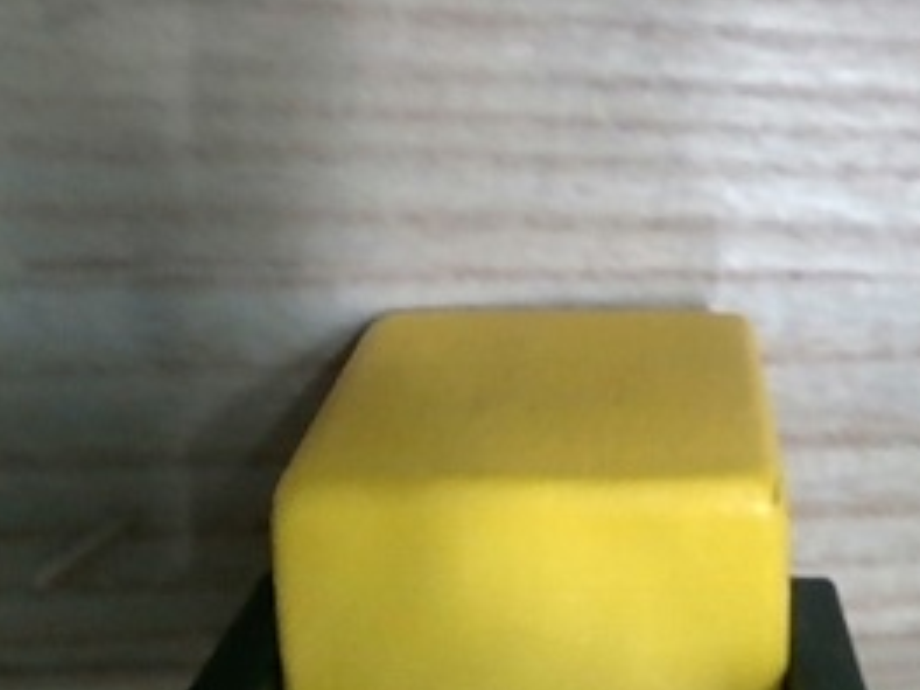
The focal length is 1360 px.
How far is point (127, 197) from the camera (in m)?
0.167
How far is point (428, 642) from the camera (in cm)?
13.1
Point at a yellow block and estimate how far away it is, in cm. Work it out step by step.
Location: (533, 541)
Opposite edges: (281, 614), (785, 614)
Size in the image = 785 - 281 = 504 px
Real size ≈ 4.9 cm
Depth = focal length * real size / size in the image = 1360 * 4.9 / 504 = 13.2 cm
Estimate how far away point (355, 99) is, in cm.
16.9
